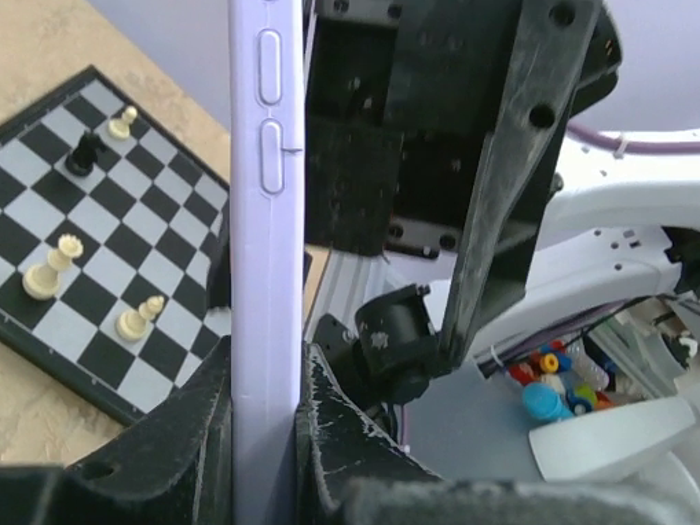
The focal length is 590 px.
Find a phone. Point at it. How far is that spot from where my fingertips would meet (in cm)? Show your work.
Where the fingertips would meet: pixel (271, 353), depth: about 14.8 cm
Phone: pixel (267, 99), depth: about 9.2 cm
Ahead = object depth - fingertip depth = 9.2 - 14.8 = -5.6 cm
Right of the fingertips: about 0.2 cm
Down from the fingertips: about -4.9 cm
Total distance = sqrt(ahead^2 + right^2 + down^2) = sqrt((-5.6)^2 + 0.2^2 + (-4.9)^2) = 7.4 cm
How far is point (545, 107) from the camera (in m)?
0.18
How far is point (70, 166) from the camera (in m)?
0.50
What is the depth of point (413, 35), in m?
0.20
